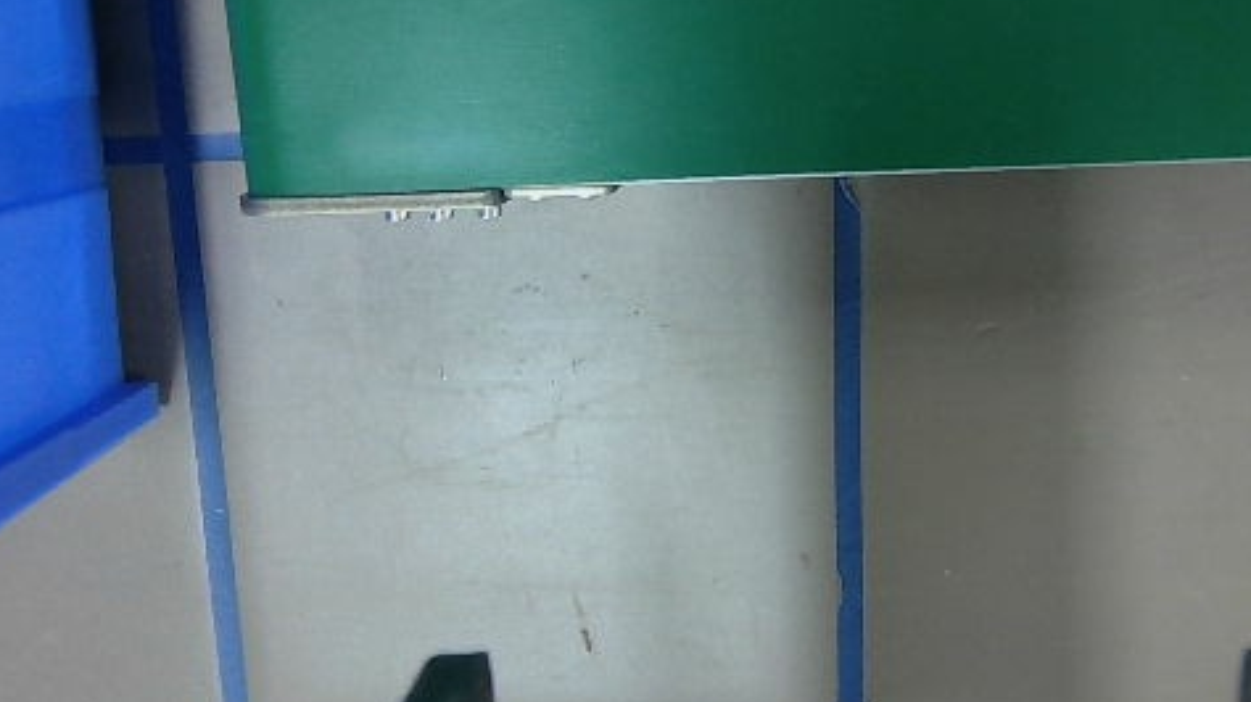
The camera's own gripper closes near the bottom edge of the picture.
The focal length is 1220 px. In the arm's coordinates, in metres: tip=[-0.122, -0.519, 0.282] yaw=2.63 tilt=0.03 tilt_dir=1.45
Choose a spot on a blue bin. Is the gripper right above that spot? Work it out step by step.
Blue bin: at (32, 397)
Where the gripper would land: (814, 284)
Offset right in the picture ≈ -0.252 m
Offset up in the picture ≈ -0.019 m
Picture right, in the arm's axes = (cos(yaw), sin(yaw)) = (cos(2.63), sin(2.63)) = (-0.872, 0.490)
Picture up, in the arm's axes = (-sin(yaw), cos(yaw)) = (-0.490, -0.872)
Move = offset right · picture right + offset up · picture up = -0.252 · (-0.872, 0.490) + (-0.019) · (-0.490, -0.872) = (0.229, -0.107) m
Target = tip + move = (-0.122, -0.519) + (0.229, -0.107) = (0.107, -0.626) m
Length of the move = √(0.229² + (-0.107)²) = 0.253 m
Lined up (within 0.02 m)? 0.253 ≥ 0.02, so no
